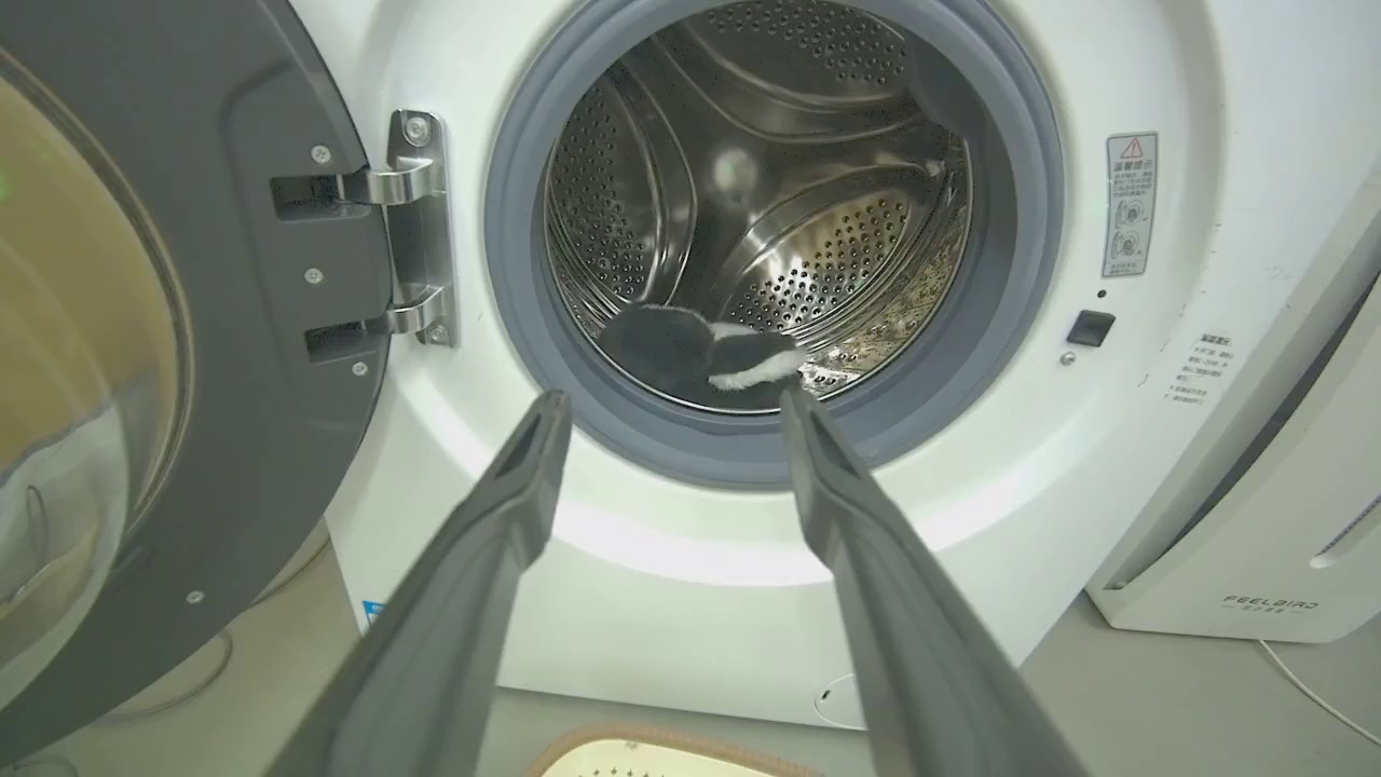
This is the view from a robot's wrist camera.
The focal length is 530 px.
Q: What is the maximum extent of the black-and-white plush toy at (726, 365)?
A: 18.0 centimeters.
Q: Give the 3D distance separating the washing machine at (352, 198) and the black-and-white plush toy at (726, 365).
A: 31.2 centimeters.
